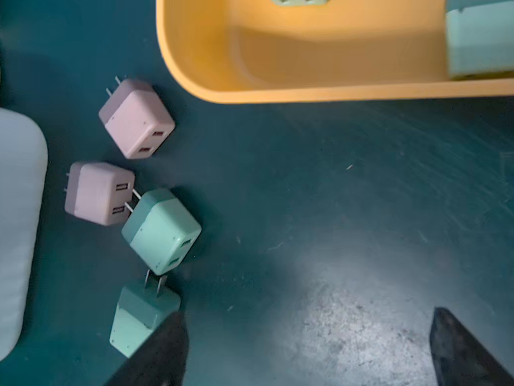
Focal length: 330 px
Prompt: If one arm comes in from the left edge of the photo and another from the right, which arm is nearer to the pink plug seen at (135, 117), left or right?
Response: left

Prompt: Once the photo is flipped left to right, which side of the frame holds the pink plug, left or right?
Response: right

